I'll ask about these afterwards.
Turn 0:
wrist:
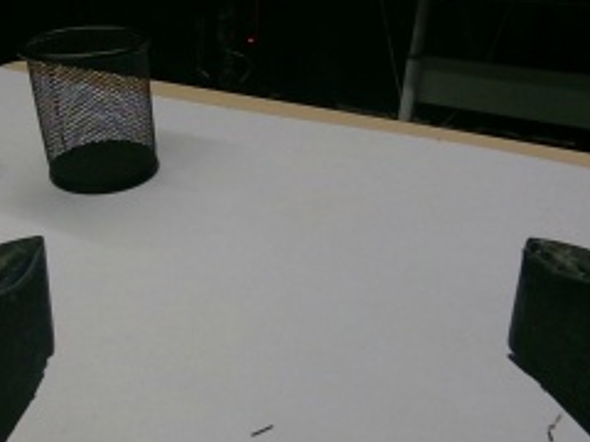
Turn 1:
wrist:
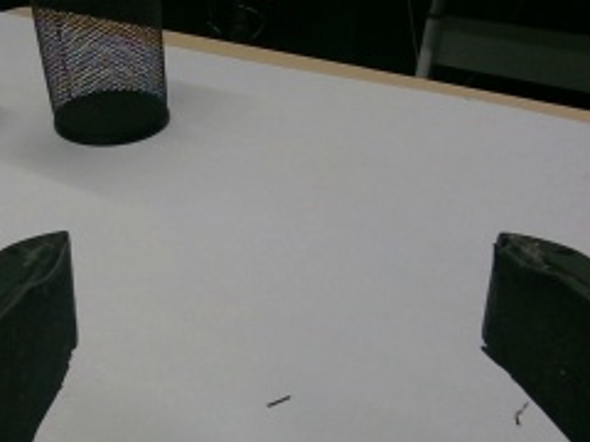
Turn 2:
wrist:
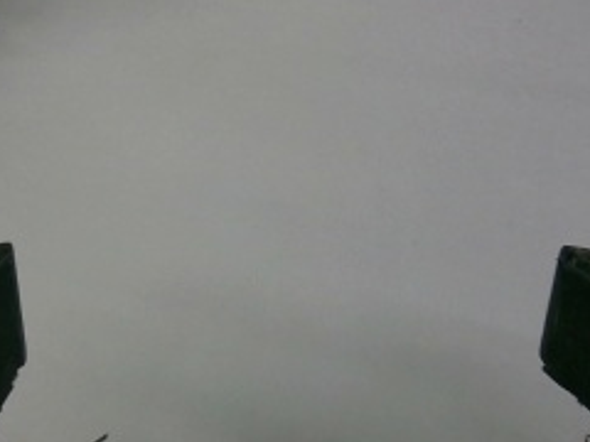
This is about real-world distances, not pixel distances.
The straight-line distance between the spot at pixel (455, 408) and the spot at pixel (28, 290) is 0.135 metres.
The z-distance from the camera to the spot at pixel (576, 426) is 0.143 metres.
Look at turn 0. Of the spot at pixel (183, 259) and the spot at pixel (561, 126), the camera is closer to the spot at pixel (183, 259).
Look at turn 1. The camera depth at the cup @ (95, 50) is 0.312 metres.
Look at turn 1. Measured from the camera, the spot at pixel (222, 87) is 0.440 metres away.
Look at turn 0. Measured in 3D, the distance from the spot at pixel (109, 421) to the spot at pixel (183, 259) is 0.116 metres.
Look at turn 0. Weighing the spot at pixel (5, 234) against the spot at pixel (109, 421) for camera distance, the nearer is the spot at pixel (109, 421).
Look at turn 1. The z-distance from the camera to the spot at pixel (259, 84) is 0.450 metres.
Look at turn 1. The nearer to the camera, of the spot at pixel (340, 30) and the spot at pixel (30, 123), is the spot at pixel (30, 123).
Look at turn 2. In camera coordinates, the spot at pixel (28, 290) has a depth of 0.168 metres.
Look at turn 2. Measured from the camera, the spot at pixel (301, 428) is 0.141 metres away.
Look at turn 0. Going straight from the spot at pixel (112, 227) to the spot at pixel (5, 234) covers 0.067 metres.
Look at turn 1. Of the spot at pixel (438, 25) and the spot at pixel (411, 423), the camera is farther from the spot at pixel (438, 25).
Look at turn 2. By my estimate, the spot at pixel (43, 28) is 0.278 metres from the camera.
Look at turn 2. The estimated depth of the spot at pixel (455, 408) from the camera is 0.145 metres.
